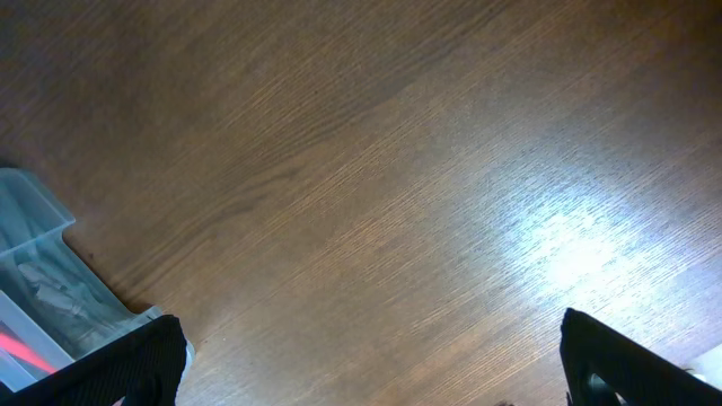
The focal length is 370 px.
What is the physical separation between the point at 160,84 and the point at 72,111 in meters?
0.083

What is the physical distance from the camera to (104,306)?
0.345 meters

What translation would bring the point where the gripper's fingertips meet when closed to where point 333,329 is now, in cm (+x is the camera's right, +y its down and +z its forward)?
(-2.4, 9.1, 26.3)

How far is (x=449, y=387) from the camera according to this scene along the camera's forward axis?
37.1 cm

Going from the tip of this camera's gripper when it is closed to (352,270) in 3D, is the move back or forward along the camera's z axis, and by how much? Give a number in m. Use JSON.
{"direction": "forward", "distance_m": 0.248}

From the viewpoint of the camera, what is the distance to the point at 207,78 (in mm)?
306

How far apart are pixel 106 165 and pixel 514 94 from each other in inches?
14.19

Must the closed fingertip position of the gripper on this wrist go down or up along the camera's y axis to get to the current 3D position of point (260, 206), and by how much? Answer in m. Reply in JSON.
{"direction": "up", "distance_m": 0.030}

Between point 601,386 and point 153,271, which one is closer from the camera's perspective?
point 601,386

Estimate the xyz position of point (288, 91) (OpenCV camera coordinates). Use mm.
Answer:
(-58, -92, 307)

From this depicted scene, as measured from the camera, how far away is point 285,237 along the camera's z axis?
337 mm

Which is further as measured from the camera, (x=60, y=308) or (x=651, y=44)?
(x=60, y=308)

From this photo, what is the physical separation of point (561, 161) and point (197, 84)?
31.8cm

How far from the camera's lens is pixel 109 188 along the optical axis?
1.079ft

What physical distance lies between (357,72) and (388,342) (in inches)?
9.99

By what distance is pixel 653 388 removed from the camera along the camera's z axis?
2.51 inches

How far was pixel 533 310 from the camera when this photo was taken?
34.9cm

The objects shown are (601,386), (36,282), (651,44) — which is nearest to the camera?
(601,386)

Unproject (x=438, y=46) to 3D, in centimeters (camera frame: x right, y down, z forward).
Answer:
(6.6, -12.6, 29.7)

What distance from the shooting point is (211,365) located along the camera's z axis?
36.9 cm

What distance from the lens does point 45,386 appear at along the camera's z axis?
0.201 ft

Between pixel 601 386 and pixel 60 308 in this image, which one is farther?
pixel 60 308

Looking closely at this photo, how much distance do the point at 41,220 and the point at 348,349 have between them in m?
0.307

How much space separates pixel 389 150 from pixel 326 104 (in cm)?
6.6

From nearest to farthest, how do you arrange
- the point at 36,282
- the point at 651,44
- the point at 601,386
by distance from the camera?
the point at 601,386 → the point at 651,44 → the point at 36,282

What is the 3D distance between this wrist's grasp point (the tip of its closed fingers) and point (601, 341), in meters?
0.055

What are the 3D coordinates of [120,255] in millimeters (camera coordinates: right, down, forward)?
(-225, 51, 343)
